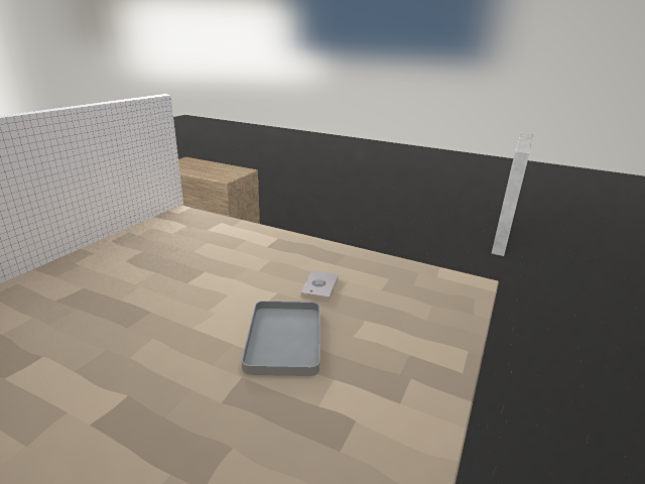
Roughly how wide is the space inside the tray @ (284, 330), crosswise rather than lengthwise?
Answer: 0.105 meters.
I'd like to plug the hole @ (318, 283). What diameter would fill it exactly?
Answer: 0.026 meters.
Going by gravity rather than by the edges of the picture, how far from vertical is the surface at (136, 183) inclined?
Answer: 0 deg.
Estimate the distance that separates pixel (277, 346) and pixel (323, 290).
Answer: 0.158 meters.
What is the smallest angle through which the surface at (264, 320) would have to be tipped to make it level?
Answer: 0 deg.
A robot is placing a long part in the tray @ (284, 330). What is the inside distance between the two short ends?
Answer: 0.155 meters.
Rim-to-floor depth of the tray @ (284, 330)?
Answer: 0.014 meters.
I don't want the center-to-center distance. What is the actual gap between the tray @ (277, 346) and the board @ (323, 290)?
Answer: 0.031 meters.
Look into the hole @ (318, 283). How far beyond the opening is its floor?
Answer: 0.010 meters.
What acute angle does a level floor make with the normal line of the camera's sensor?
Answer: 26 deg.
